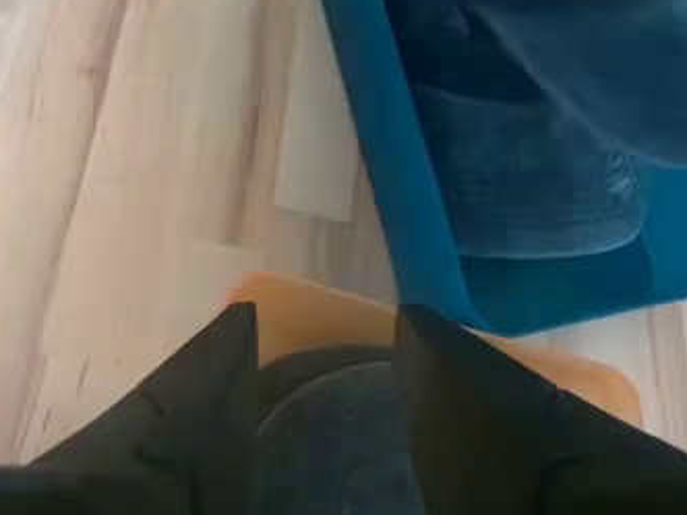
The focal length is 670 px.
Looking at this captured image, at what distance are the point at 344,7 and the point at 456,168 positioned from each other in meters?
0.107

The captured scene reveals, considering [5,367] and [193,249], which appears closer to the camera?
[5,367]

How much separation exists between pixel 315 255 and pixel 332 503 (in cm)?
13.4

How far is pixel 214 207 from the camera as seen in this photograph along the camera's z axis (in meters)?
0.323

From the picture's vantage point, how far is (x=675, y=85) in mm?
245

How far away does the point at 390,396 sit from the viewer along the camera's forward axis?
0.871 feet

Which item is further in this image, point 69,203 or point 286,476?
point 69,203

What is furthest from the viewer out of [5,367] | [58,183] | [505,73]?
[505,73]

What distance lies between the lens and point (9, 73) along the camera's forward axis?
0.989 feet

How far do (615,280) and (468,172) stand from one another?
130 mm

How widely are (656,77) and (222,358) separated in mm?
220

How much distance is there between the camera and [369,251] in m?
0.348

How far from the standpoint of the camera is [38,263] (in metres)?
0.285

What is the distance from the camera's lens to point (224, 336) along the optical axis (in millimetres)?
89

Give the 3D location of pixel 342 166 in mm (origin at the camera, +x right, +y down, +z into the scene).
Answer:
(-1, -49, 356)

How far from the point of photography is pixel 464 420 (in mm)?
82

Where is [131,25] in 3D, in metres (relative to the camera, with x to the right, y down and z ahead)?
(-0.110, -0.120, 0.331)

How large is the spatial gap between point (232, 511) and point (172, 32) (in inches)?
12.20

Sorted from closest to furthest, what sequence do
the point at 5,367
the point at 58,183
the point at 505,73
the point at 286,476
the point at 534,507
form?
the point at 534,507 → the point at 286,476 → the point at 5,367 → the point at 58,183 → the point at 505,73

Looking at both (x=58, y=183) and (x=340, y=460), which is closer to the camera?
(x=340, y=460)

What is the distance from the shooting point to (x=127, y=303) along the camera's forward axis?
295 mm

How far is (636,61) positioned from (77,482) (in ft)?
0.830

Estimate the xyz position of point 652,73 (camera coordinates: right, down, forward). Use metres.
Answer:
(0.108, -0.065, 0.244)
